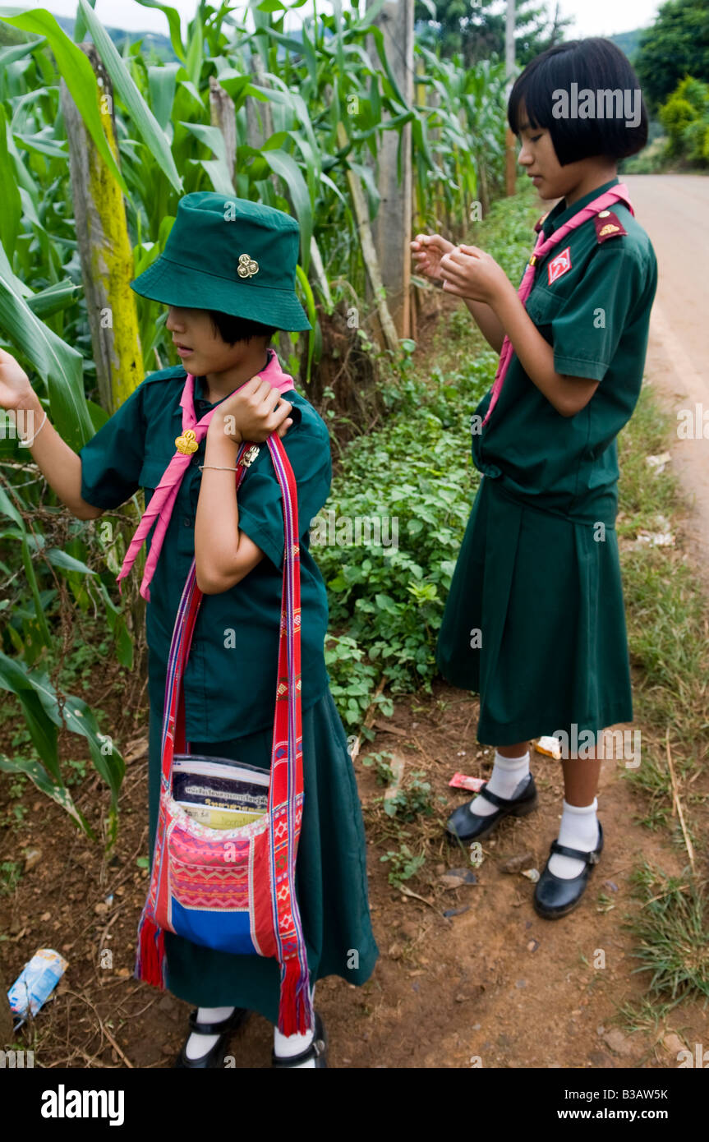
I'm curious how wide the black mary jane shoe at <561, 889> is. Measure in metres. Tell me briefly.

Somewhere near 0.08m.

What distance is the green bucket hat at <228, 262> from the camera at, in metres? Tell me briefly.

I'd say 1.45m.

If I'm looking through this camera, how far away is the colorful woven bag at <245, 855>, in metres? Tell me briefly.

Depth: 1.57m.

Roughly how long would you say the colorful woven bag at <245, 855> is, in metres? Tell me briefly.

About 0.80m, I think.

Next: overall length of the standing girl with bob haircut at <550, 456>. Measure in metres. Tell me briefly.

It measures roughly 1.40m.

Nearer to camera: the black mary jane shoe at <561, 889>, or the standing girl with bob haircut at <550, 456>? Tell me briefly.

The standing girl with bob haircut, it seems.

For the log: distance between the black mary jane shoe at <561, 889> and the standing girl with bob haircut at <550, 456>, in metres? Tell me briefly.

Somewhere around 0.82m.

